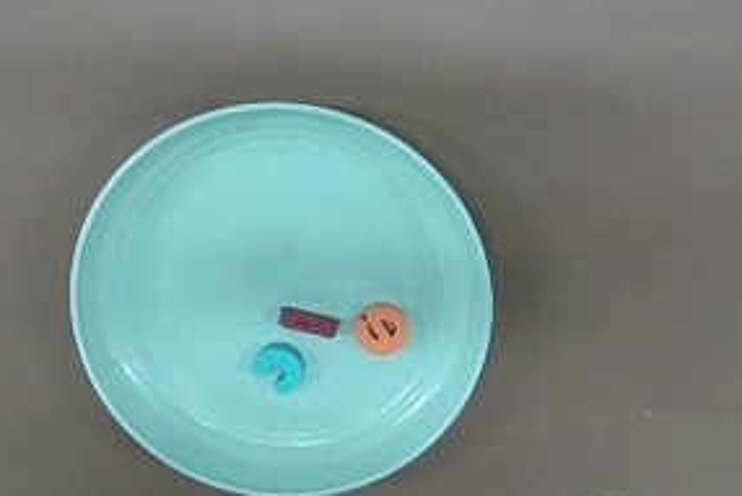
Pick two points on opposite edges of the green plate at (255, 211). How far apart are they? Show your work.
Actual size ≈ 19.6 cm
Edge pixels: (73, 301), (491, 301)
Apparent size = 491 - 73 = 418 px
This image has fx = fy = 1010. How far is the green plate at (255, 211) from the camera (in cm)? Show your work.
Depth = focal length · actual size / apparent size = 1010 · 19.6 / 418 = 47.4 cm
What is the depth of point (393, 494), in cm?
52.0
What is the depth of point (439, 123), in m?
0.48
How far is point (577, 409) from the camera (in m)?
0.51
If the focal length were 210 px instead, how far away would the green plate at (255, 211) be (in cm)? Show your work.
Depth = focal length · actual size / apparent size = 210 · 19.6 / 418 = 9.8 cm
